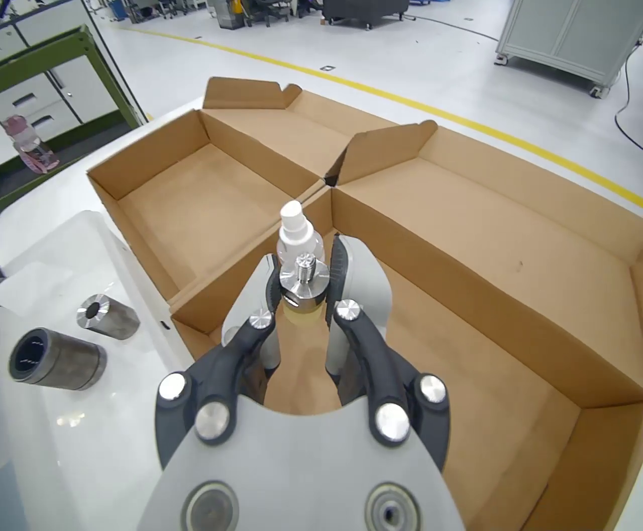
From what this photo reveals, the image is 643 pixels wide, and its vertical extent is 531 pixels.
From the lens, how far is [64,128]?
1.430 metres

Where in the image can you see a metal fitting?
(301, 297)

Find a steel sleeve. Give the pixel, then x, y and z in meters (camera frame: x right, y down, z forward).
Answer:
(109, 317), at (-0.211, 0.066, 0.244)

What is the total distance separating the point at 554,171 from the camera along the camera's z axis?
1139mm

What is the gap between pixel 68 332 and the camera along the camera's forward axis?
0.286 m

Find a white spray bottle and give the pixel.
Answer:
(297, 235)

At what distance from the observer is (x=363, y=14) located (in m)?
2.542

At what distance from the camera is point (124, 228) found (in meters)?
0.305

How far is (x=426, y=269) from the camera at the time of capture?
0.241m

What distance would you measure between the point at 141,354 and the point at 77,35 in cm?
91.4

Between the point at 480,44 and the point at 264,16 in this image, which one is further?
the point at 264,16

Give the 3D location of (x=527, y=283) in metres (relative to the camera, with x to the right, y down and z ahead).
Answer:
(0.186, 0.025, 0.196)

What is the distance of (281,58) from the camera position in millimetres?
2347

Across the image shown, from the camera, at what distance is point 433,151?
14.61 inches

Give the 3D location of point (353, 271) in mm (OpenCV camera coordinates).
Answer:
(17, 7, 102)

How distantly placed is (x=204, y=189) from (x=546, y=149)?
1.790m

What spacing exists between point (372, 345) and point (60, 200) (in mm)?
635

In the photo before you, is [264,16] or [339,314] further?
[264,16]

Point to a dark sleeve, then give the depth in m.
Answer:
[55,357], 0.209 m

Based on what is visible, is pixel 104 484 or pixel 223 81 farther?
pixel 223 81

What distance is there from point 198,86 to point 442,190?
8.653ft
